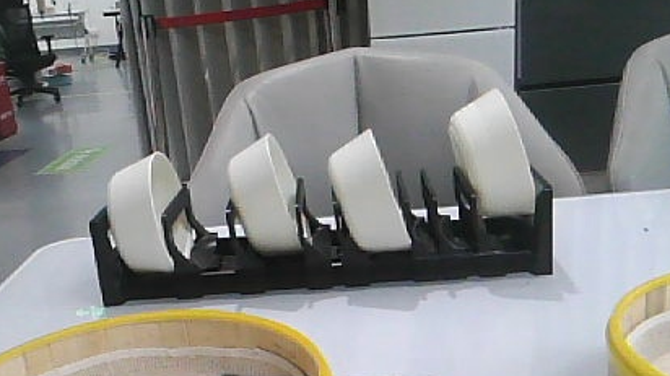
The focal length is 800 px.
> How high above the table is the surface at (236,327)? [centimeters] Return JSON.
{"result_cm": 5.8}
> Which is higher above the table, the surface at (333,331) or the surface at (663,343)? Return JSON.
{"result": "surface at (663,343)"}
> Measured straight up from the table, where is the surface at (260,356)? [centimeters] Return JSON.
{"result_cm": 4.2}
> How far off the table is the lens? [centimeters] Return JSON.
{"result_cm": 26.4}
